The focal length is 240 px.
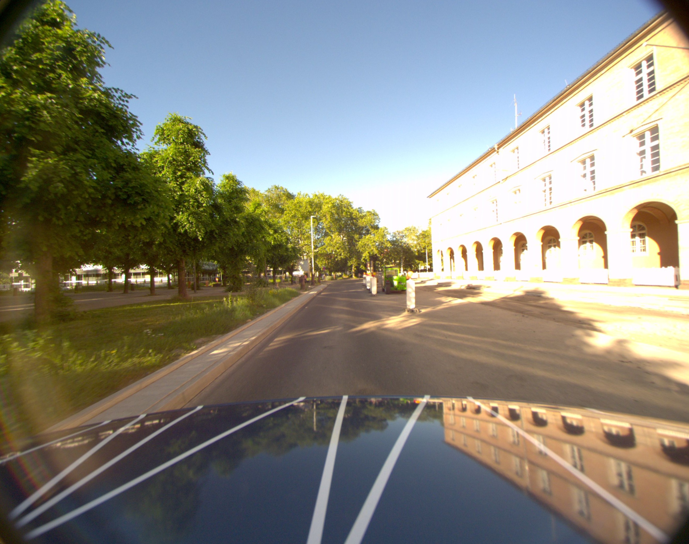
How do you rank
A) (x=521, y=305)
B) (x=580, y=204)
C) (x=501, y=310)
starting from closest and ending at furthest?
1. (x=501, y=310)
2. (x=521, y=305)
3. (x=580, y=204)

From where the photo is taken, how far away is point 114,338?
243 inches

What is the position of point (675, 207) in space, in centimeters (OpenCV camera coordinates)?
(1611, -329, 1183)

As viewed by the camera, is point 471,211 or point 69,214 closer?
point 69,214

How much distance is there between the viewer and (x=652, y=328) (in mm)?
6811

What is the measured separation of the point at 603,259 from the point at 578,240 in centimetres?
245

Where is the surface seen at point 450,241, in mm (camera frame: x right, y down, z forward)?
(14819, -4619, 34120)

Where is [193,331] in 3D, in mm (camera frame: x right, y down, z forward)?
(-3638, 1346, 5782)

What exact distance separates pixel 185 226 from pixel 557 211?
25053 mm

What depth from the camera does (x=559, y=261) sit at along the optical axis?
21.6 metres

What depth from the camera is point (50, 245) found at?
7.10m

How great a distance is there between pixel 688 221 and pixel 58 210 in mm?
24256

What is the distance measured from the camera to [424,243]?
55899mm

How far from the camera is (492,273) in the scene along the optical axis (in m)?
26.5

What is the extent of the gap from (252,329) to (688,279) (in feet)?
64.2

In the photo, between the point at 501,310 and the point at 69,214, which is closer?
the point at 69,214

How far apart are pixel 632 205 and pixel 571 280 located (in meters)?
5.74

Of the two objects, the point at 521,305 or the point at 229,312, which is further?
the point at 521,305

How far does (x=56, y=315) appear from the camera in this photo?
7.72 m

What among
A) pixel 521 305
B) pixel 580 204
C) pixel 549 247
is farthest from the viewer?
pixel 549 247

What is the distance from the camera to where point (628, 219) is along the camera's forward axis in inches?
555

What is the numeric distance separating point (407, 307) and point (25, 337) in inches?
482

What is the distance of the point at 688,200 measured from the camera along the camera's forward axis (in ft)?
37.4
